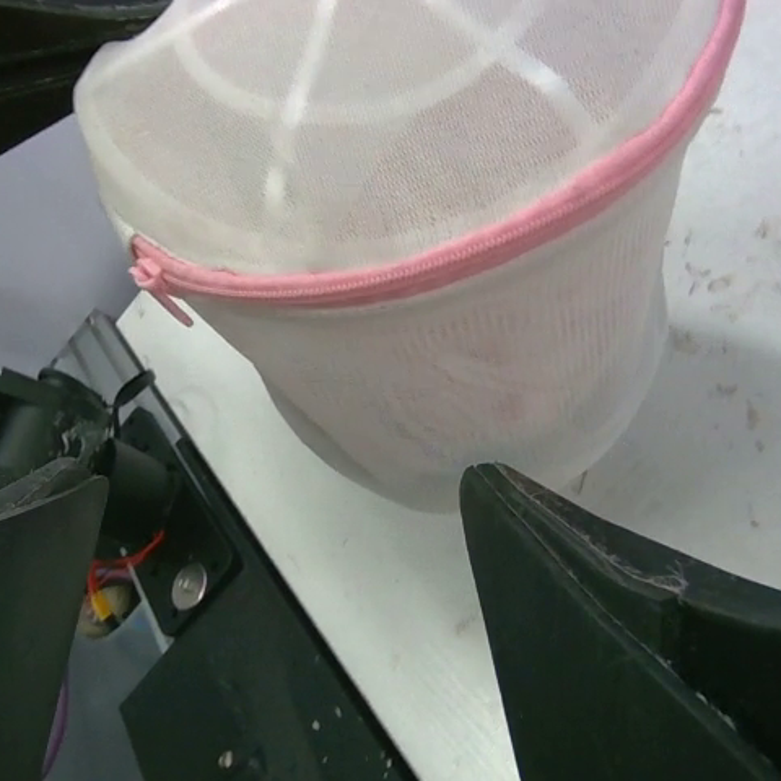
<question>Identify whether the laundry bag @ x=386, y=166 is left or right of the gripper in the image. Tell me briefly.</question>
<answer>Measured against the claw, the laundry bag @ x=386, y=166 lies right.</answer>
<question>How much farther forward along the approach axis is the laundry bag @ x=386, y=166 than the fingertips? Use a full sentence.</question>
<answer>In the gripper's forward direction, the gap from the tips to the laundry bag @ x=386, y=166 measures 4.6 cm.</answer>
